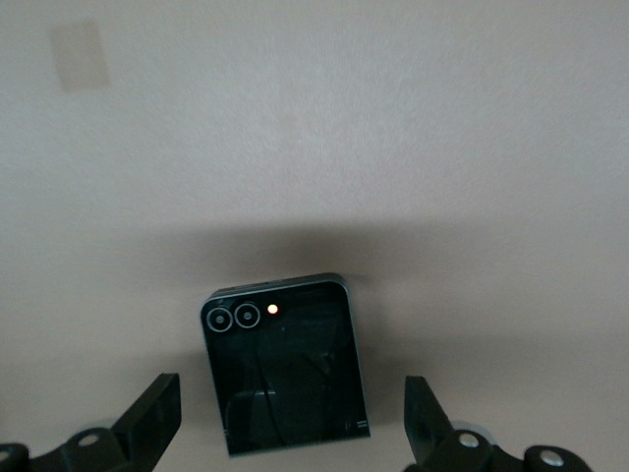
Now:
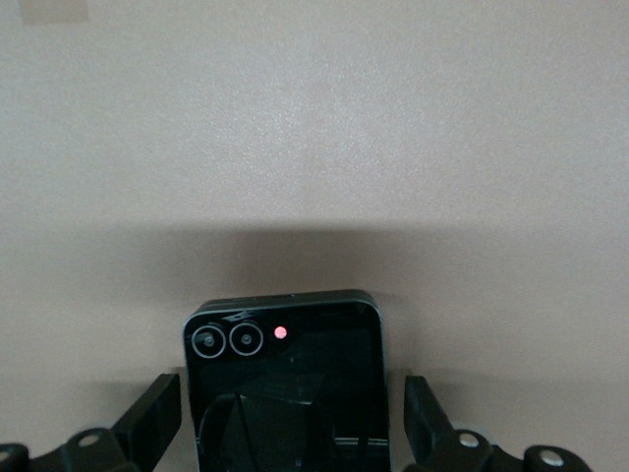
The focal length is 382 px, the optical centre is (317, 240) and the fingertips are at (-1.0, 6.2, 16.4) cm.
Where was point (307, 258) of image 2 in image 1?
[291, 250]
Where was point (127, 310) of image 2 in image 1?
[156, 300]
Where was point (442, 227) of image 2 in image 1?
[396, 220]
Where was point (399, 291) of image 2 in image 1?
[364, 272]
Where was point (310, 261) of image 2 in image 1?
[293, 252]
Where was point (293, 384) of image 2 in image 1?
[285, 347]
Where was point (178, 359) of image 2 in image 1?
[198, 334]
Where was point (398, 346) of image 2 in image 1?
[367, 314]
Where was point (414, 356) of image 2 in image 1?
[380, 321]
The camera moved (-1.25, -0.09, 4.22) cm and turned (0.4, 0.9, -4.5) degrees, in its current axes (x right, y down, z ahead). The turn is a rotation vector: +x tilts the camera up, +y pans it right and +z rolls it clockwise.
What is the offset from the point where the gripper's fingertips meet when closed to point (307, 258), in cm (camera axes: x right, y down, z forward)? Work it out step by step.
Match in image 1: (291, 250)
Lens distortion: small
With the camera's turn undone = (291, 250) rotated by (-0.4, -0.9, 4.5) degrees = (284, 250)
Parallax in x = 284 − 307 = -23 px
Pixels from centre = 284 − 317 = -33 px
Depth = (focal length × move right − pixels from centre × move ahead) ÷ parallax = (382 × (-1.25) − (-33) × 4.22) ÷ (-23) = (-477.5 − (-139.26)) ÷ (-23) = -338.24 ÷ (-23) = 14.7 cm
Right of the camera = (x − centre x) × depth ÷ focal length = (307 − 317) × 14.7 ÷ 382 = -0.4 cm
Down from the camera = (y − centre y) × depth ÷ focal length = (258 − 240) × 14.7 ÷ 382 = 0.7 cm
From the fingertips = (right, down, depth) − fingertips = (-0.4, 0.7, 14.7) − (-1.0, 6.2, 16.4) = (0.6, -5.5, -1.7) cm
Between the fingers? no
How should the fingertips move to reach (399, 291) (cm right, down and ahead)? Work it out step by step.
Match in image 1: (364, 272)
Lens distortion: small
With the camera's turn undone = (364, 272) rotated by (-0.4, -0.9, 4.5) degrees = (355, 278)
Parallax in x = 355 − 399 = -44 px
Pixels from centre = 355 − 317 = 38 px
Depth = (focal length × move right − pixels from centre × move ahead) ÷ parallax = (382 × (-1.25) − 38 × 4.22) ÷ (-44) = (-477.5 − 160.36) ÷ (-44) = -637.86 ÷ (-44) = 14.5 cm
Right of the camera = (x − centre x) × depth ÷ focal length = (399 − 317) × 14.5 ÷ 382 = 3.1 cm
Down from the camera = (y − centre y) × depth ÷ focal length = (291 − 240) × 14.5 ÷ 382 = 1.9 cm
From the fingertips = (right, down, depth) − fingertips = (3.1, 1.9, 14.5) − (-1.0, 6.2, 16.4) = (4.1, -4.3, -1.9) cm
Between the fingers? no
